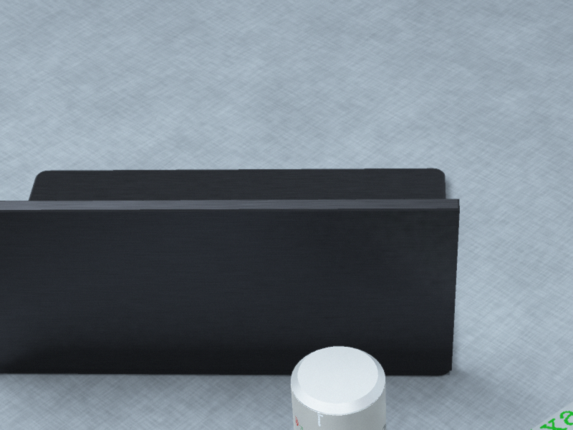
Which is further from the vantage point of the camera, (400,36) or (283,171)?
(400,36)

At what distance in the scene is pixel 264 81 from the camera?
1322 mm

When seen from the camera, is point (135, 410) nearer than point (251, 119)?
Yes

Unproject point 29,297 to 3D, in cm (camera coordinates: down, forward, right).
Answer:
(5.2, 96.1, -16.2)

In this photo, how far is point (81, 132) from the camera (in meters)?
1.276

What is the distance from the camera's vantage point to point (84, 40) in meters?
1.390

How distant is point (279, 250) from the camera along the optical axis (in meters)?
0.900

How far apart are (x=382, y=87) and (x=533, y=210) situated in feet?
0.674

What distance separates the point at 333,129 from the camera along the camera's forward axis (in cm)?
126.1

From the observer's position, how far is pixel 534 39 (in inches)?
53.20

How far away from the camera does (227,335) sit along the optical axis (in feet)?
3.259

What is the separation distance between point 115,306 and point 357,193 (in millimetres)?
273

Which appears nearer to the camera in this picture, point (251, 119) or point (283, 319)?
point (283, 319)

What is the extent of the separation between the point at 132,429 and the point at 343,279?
0.622ft

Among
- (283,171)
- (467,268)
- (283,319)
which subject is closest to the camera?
(283,319)

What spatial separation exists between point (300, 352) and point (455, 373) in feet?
0.358

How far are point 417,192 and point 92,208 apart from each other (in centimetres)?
36.6

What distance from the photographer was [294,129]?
4.147 feet

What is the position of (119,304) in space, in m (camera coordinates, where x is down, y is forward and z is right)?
(0.057, 0.965, -0.106)

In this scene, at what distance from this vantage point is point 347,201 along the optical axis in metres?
0.863

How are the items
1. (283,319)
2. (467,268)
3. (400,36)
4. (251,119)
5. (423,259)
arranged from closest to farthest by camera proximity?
(423,259) < (283,319) < (467,268) < (251,119) < (400,36)

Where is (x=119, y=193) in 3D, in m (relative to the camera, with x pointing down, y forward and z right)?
(-0.017, 1.189, -0.131)

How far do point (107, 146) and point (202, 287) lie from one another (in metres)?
0.347
